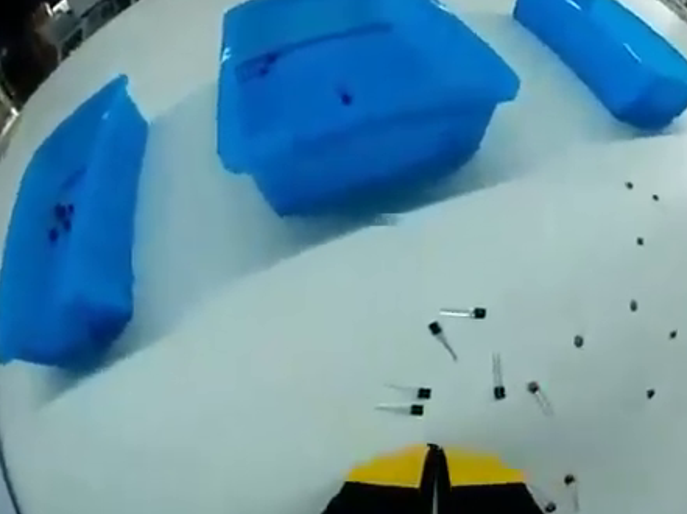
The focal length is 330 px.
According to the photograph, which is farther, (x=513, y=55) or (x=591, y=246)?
(x=513, y=55)

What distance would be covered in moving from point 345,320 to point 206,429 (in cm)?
8.3

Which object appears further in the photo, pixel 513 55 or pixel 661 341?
pixel 513 55

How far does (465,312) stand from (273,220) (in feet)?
0.325

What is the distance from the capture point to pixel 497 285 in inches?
5.15

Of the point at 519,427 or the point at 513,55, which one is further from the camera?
the point at 513,55

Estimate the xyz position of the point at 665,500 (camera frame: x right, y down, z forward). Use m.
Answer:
(0.163, 0.129, 0.070)

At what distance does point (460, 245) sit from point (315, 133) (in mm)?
79

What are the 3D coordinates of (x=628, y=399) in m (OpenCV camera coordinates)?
(0.131, 0.065, 0.100)

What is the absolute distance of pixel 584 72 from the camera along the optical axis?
0.172 meters

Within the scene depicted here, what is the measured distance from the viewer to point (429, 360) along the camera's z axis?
0.407 feet

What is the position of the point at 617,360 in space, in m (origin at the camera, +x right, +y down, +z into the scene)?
(0.126, 0.046, 0.108)

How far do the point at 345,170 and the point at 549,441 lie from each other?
0.145 metres

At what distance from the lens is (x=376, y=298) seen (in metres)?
0.137

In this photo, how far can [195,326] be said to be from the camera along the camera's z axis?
0.476 ft

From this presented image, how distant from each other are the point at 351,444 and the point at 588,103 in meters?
0.258

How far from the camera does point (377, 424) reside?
11.8 cm

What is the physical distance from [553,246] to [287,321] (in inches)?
5.05

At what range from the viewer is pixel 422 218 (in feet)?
0.483

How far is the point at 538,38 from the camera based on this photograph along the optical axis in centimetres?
20.2

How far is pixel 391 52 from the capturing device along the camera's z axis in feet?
0.633
